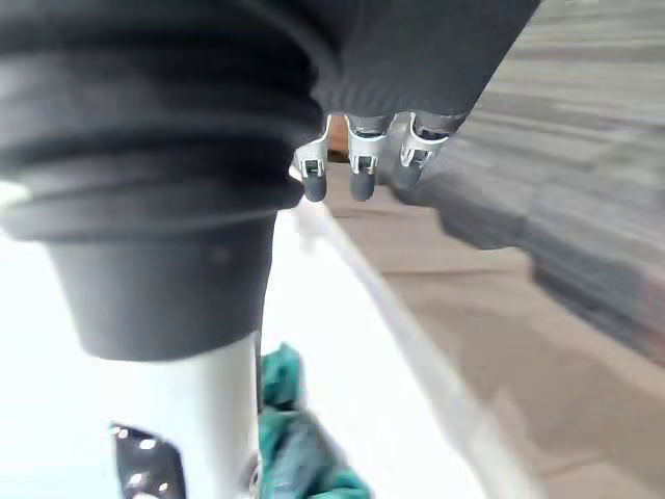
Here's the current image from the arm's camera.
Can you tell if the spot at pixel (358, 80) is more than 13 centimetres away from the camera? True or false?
false
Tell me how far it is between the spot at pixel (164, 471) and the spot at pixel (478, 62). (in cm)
Best guess: 11.6 centimetres.
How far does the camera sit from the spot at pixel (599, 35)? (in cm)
It's 53.0 centimetres away.
